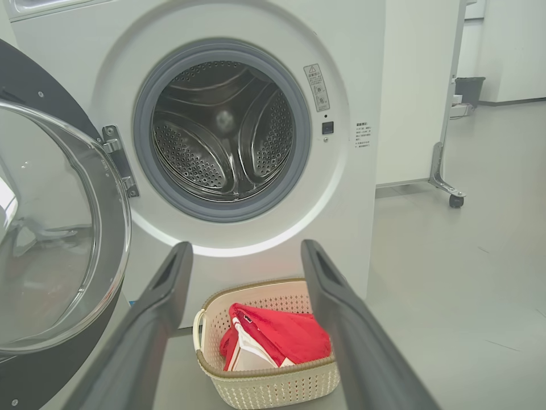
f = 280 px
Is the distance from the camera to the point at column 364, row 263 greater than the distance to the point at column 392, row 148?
No.

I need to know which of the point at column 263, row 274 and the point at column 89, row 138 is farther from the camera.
point at column 263, row 274

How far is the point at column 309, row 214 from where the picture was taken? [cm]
58.5

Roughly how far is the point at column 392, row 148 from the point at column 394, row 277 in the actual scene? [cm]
56.7

